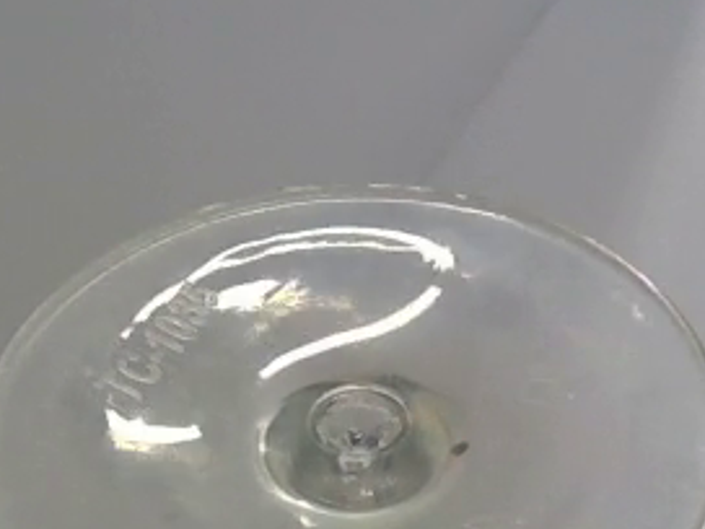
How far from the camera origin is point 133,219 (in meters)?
0.79

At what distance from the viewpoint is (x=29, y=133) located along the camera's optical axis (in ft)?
2.30

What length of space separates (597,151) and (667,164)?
0.213 feet

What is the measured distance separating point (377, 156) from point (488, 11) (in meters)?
0.16

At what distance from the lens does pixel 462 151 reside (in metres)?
0.94

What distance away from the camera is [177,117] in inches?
30.01

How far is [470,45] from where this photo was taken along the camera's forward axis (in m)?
0.90

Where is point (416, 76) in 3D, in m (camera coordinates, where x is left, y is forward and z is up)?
(-0.056, 0.885, 0.159)

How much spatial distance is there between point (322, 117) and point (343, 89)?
0.03 metres

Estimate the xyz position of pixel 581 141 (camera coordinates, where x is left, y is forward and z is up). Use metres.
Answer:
(-0.199, 0.875, 0.105)

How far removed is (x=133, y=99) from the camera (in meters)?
0.73

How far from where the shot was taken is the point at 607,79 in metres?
0.88

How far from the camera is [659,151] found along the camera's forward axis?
83.0cm

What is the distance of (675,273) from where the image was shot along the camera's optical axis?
794 millimetres

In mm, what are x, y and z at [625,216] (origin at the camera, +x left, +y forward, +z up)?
(-227, 831, 39)
